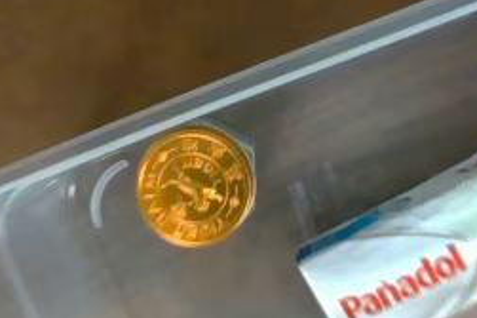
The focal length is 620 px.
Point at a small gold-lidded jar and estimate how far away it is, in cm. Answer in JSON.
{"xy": [194, 168], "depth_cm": 20.6}
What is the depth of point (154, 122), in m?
0.260
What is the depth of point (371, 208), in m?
0.261
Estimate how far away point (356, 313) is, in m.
0.235
